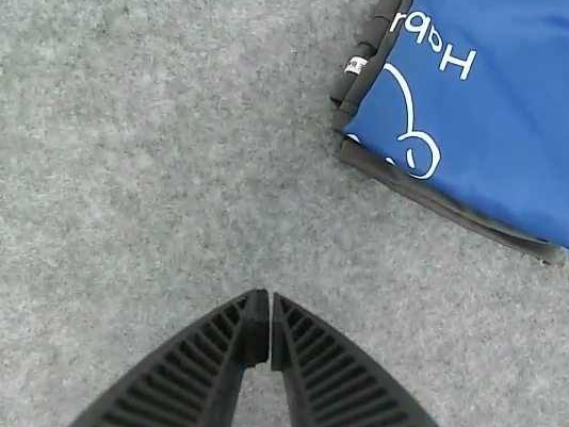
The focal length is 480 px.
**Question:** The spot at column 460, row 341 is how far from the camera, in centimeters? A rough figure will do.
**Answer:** The spot at column 460, row 341 sits about 28 centimeters away.

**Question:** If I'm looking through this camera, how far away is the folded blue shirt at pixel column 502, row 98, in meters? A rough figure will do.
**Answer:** It's roughly 0.26 meters from the lens.

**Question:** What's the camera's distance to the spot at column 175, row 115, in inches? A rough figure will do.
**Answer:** That's 11 inches.

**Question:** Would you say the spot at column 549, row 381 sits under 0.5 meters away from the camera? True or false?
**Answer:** True.

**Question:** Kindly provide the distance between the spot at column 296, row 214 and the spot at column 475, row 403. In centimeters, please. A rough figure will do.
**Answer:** Close to 15 centimeters.

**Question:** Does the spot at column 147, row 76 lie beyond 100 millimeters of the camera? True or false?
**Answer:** True.

